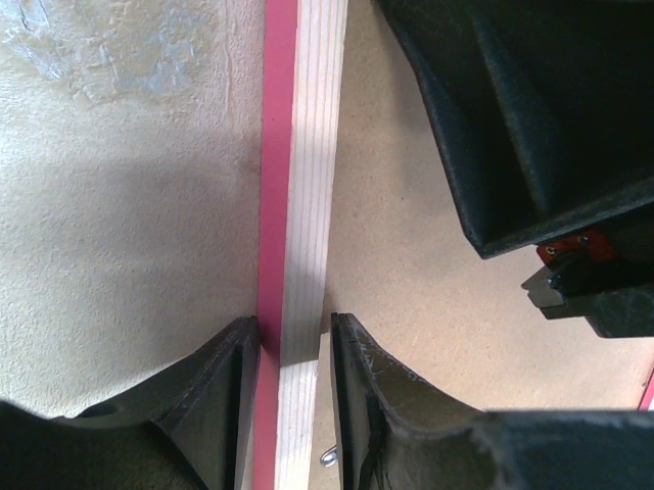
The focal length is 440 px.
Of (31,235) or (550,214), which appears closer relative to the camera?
(550,214)

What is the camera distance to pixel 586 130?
8.8cm

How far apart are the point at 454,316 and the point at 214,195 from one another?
12.7 cm

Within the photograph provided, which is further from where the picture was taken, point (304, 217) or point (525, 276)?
point (525, 276)

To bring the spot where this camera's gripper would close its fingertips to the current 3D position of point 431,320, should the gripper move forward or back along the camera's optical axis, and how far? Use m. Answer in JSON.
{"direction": "forward", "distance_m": 0.048}

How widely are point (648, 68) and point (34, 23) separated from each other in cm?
12.2

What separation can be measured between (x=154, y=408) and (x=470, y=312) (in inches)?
6.57

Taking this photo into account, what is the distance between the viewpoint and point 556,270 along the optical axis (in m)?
0.100

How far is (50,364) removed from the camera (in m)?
0.121

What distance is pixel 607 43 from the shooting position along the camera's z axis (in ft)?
0.249

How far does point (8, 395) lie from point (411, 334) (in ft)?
0.477

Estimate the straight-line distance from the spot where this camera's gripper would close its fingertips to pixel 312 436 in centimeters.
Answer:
5.5

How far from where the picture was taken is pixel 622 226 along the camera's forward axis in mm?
89

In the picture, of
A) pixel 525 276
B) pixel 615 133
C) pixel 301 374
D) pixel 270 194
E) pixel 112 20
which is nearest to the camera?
pixel 615 133

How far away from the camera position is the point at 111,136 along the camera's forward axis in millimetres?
111

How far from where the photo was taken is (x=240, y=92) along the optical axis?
124 mm

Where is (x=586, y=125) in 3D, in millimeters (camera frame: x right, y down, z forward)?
(51, -24, 87)

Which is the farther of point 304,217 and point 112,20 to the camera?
point 304,217

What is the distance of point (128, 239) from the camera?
0.121m

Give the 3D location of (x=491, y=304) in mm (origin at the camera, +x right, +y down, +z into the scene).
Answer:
(79, 29, 213)

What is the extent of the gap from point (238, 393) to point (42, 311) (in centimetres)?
5.8

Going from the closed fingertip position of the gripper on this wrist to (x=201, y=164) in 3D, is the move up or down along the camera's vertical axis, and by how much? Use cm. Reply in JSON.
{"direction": "up", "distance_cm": 4.9}

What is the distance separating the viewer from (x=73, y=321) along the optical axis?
4.74 inches

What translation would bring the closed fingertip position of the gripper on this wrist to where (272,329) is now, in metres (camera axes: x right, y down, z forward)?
(-0.007, 0.002, -0.001)

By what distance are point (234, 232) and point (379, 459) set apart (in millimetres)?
88

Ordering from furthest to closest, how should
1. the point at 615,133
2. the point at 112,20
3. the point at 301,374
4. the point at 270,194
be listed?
the point at 301,374
the point at 270,194
the point at 112,20
the point at 615,133

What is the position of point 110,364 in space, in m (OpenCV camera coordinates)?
(-0.065, 0.036, 0.130)
